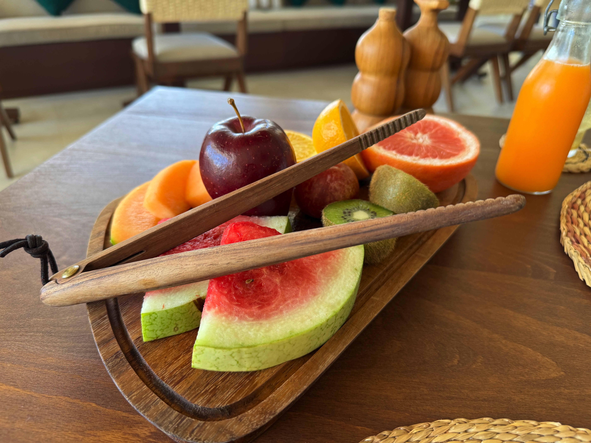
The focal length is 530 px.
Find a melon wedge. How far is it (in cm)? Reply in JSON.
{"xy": [276, 309], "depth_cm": 29.7}
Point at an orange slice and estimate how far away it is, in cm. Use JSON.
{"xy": [337, 134], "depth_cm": 41.6}
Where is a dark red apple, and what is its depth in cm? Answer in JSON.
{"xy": [246, 159], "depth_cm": 37.2}
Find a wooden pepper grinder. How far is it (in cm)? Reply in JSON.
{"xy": [379, 71], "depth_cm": 50.5}
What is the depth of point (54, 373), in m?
0.304
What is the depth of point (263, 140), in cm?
37.5
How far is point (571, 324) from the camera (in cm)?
34.3
